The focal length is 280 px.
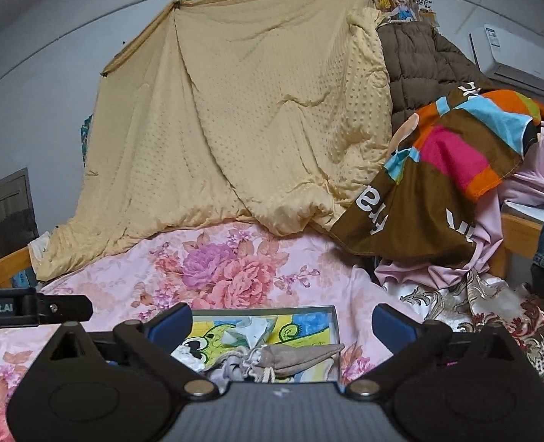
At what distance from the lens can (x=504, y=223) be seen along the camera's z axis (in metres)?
0.347

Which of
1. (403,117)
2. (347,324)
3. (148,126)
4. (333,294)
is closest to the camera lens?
(347,324)

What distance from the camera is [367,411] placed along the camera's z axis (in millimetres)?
45

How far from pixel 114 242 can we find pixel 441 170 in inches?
31.64

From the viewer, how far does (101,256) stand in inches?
26.81

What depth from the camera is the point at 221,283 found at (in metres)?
0.602

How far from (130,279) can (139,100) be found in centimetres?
75.4

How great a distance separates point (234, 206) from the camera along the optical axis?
28.74 inches

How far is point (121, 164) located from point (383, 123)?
0.891 m

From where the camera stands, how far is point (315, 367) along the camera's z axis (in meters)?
0.297

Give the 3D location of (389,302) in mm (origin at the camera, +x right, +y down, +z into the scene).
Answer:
(190, 131, 414)

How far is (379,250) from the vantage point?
48.5 centimetres

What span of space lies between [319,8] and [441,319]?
3.939 feet

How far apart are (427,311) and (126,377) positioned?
1.445 ft

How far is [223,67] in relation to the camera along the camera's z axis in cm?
94.0

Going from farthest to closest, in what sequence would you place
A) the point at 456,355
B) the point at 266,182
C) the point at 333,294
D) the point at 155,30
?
the point at 155,30 → the point at 266,182 → the point at 333,294 → the point at 456,355

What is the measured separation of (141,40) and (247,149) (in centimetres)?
80.5

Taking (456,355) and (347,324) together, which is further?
(347,324)

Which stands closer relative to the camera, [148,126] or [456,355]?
[456,355]

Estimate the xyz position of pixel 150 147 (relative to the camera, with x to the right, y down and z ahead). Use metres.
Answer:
(-0.393, -0.240, 0.833)

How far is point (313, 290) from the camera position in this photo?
0.547m

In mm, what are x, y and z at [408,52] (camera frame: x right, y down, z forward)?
(356, -458, 593)

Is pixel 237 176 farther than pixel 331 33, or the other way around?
pixel 331 33
